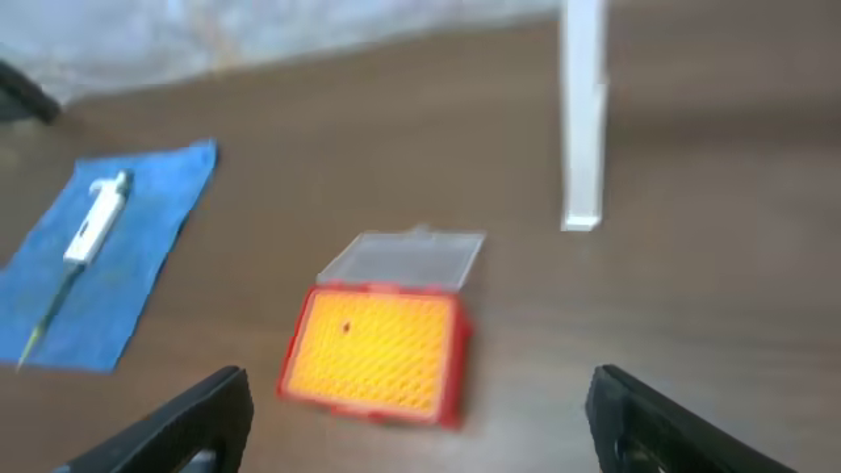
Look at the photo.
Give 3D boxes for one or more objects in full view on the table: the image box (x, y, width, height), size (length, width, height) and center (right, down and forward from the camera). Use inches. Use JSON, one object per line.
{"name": "red pipette tip box", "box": [276, 284, 196, 144], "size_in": [4.9, 3.5, 2.4], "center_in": [-1.1, 3.6, 12.6]}

